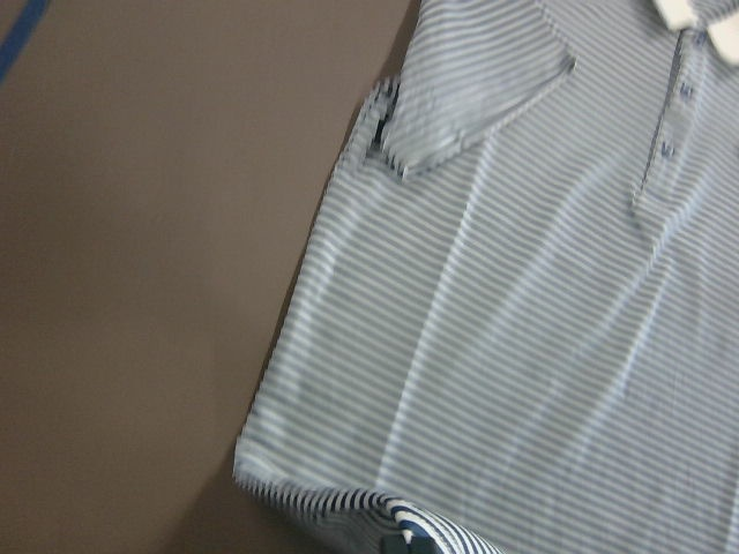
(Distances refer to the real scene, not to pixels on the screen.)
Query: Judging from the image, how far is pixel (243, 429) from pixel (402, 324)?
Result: Approximately 10.9 cm.
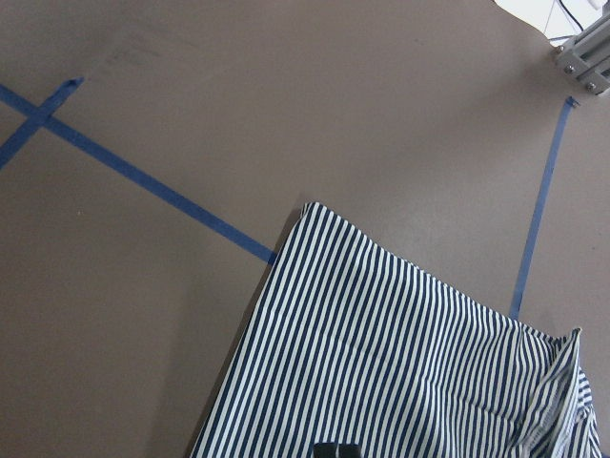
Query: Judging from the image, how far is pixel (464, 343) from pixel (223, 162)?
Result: Approximately 24.1 cm.
